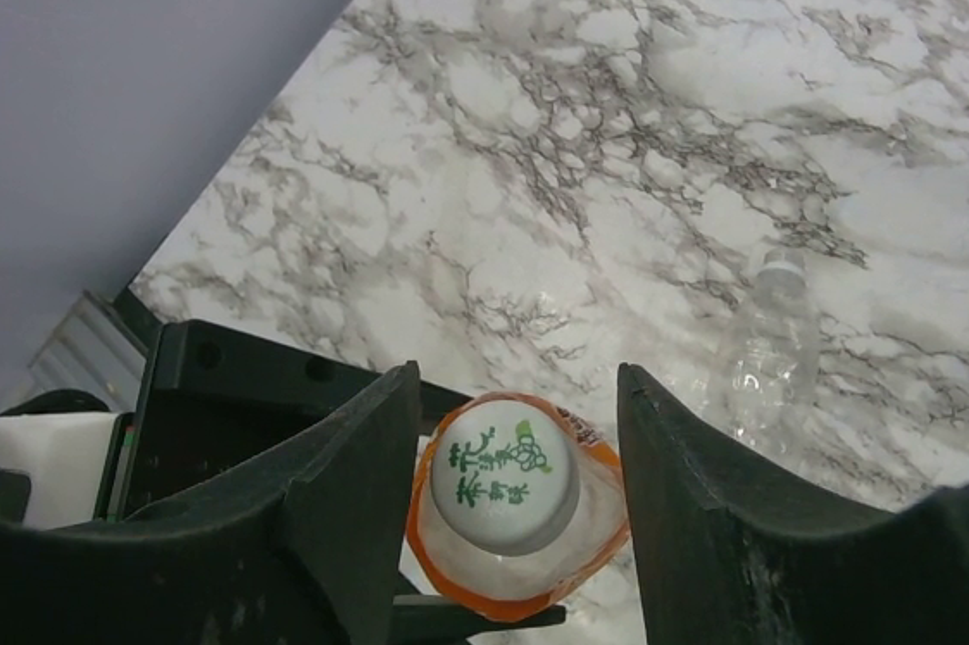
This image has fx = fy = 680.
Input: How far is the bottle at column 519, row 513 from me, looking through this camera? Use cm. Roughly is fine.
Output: I'd say 13 centimetres.
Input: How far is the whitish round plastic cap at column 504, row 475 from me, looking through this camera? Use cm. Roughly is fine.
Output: I'd say 13 centimetres.
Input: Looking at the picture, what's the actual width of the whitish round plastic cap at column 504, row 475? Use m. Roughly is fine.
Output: Probably around 0.03 metres.
